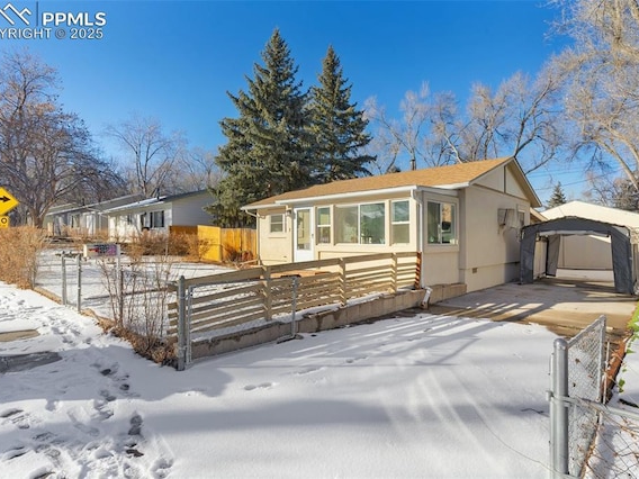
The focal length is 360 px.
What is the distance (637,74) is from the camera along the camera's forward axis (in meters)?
11.2

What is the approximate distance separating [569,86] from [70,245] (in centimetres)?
2261

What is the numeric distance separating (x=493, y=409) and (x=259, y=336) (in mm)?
3056

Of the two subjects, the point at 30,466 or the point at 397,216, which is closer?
the point at 30,466

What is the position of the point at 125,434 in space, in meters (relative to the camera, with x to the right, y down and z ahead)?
(-1.53, 1.54, 2.88)

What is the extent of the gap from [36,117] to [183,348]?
72.8 ft

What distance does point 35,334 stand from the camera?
552 cm

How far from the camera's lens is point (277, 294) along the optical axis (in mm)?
5613

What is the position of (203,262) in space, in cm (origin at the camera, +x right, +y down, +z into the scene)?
(-560, 111, 1756)

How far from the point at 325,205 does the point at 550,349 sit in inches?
282

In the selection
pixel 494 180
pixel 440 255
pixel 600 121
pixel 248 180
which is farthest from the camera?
pixel 248 180

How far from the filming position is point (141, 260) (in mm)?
5627

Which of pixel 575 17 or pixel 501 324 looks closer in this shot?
pixel 501 324

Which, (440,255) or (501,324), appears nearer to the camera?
(501,324)

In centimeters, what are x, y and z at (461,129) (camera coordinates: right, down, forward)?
(1192, -918, 3016)

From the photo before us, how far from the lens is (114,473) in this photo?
95.1 inches

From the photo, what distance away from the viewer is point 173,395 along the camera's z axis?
353 centimetres

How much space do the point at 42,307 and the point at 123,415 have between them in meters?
5.63

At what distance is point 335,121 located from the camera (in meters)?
26.2

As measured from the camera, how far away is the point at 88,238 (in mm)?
20444

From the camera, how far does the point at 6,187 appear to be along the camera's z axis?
19.4m

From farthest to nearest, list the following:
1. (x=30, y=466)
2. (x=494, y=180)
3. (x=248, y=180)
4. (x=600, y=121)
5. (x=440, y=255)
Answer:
(x=248, y=180)
(x=600, y=121)
(x=494, y=180)
(x=440, y=255)
(x=30, y=466)

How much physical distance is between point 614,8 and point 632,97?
2.85 meters
